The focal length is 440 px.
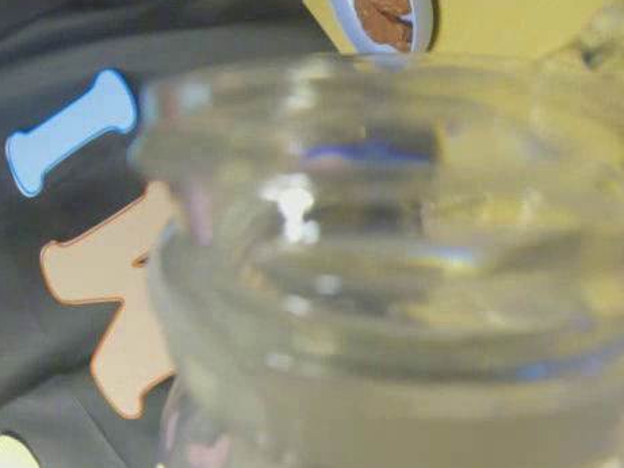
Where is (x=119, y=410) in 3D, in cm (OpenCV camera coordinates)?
(-36.1, 32.9, 68.1)

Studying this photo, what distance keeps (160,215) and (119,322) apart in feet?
0.70

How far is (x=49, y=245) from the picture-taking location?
725 millimetres

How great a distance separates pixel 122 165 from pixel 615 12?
740 millimetres

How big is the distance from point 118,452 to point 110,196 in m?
0.52

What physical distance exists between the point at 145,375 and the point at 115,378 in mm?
63

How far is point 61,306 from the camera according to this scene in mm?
708

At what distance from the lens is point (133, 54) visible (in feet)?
2.44

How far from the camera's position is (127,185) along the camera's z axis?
727 mm

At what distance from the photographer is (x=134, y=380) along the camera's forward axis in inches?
27.00

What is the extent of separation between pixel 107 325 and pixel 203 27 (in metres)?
0.62

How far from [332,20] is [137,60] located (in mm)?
404

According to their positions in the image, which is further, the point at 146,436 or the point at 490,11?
the point at 146,436

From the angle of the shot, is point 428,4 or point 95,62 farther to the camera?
point 95,62

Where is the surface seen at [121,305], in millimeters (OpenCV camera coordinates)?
(-330, 119, 701)

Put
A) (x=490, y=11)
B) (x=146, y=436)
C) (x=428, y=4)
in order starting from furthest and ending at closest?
(x=146, y=436), (x=428, y=4), (x=490, y=11)

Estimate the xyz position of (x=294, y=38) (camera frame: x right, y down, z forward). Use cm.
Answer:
(-5.2, -39.9, 71.9)

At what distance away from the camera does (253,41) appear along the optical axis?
725 millimetres

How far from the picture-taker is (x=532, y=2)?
24.3 centimetres

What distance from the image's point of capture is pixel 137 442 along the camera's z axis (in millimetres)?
673

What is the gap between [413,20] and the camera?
35.9 centimetres

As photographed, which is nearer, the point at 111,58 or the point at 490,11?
the point at 490,11

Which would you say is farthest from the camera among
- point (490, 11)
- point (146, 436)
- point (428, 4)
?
point (146, 436)
